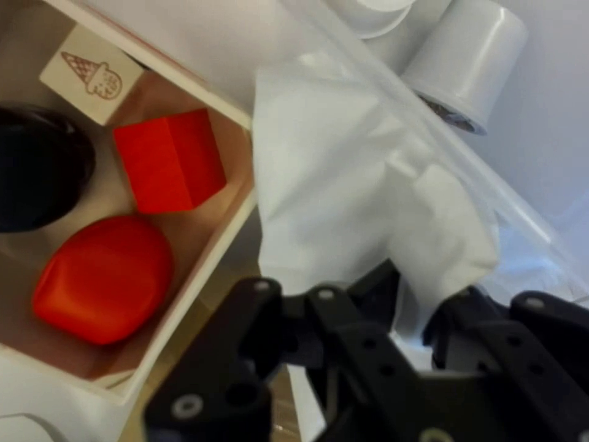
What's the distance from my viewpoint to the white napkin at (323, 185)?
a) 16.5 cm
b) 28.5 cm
a)
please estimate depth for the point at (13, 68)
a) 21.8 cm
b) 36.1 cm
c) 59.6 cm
a)
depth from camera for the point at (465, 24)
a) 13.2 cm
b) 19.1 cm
b)
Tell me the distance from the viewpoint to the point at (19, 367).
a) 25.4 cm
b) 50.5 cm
a)
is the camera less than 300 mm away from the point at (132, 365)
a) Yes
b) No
a)
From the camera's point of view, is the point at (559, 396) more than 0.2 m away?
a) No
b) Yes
a)
